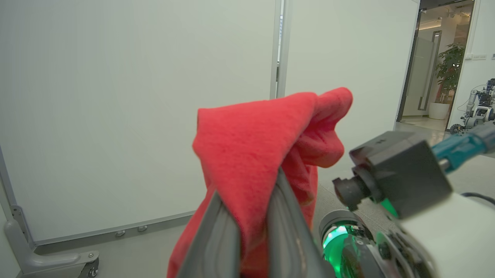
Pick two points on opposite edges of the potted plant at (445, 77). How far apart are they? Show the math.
Physical span ~ 155.2 cm
Opposite edges: (437, 119), (453, 43)
Span in pixels = sqrt((453 - 437)**2 + (119 - 43)**2) = 78 px
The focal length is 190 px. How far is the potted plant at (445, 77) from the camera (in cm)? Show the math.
Distance from the camera = focal length * physical span / span in pixels = 190 * 155.2 / 78 = 378.1 cm
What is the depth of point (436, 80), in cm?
389.1
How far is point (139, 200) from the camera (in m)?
0.75
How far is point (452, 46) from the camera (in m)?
3.49
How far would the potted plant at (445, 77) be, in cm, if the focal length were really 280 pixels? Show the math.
Distance from the camera = focal length * physical span / span in pixels = 280 * 155.2 / 78 = 557.1 cm
